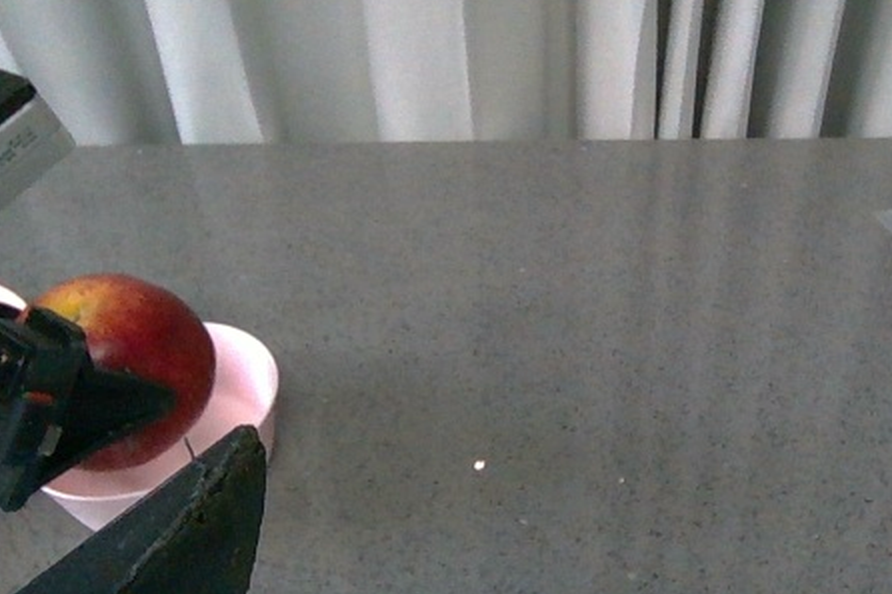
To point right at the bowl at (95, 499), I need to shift 19 centimetres left and 18 centimetres down.
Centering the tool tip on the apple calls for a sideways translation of 17 centimetres left.
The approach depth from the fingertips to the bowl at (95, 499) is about 17 centimetres.
